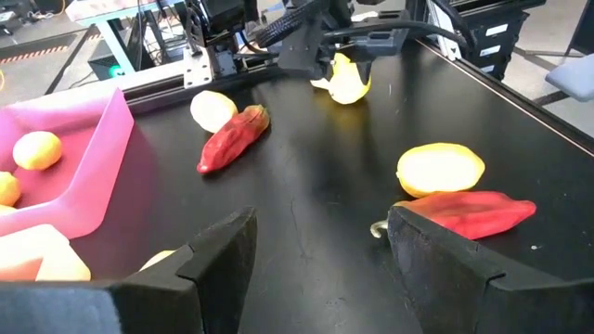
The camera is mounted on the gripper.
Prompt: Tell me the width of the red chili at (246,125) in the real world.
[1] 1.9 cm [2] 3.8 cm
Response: [2]

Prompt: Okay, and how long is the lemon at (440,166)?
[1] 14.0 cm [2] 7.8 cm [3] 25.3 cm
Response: [2]

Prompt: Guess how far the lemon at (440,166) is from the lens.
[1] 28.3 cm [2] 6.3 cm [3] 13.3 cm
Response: [1]

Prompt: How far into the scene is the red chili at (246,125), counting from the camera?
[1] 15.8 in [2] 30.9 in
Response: [1]

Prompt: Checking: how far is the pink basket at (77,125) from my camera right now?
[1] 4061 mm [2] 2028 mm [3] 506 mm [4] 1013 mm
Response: [3]

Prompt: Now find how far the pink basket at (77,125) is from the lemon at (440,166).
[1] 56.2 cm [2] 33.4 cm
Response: [1]

